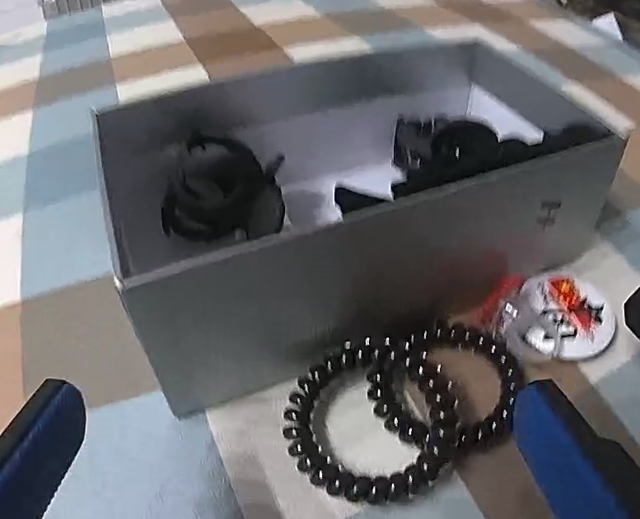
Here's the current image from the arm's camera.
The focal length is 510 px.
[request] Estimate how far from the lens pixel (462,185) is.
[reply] ~13.7 cm
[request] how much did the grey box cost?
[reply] i can't tell what the box cost from a photo.
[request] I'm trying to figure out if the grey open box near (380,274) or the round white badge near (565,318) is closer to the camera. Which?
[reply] the grey open box
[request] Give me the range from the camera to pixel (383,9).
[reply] ~43.5 cm
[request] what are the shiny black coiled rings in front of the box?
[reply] they look like spiral hair ties.
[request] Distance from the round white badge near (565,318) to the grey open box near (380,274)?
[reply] ~8.2 cm
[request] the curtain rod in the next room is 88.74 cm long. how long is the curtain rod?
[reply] the curtain rod is 88.74 cm long.
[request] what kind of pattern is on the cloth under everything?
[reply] it has a checked pattern in blue, brown and white.
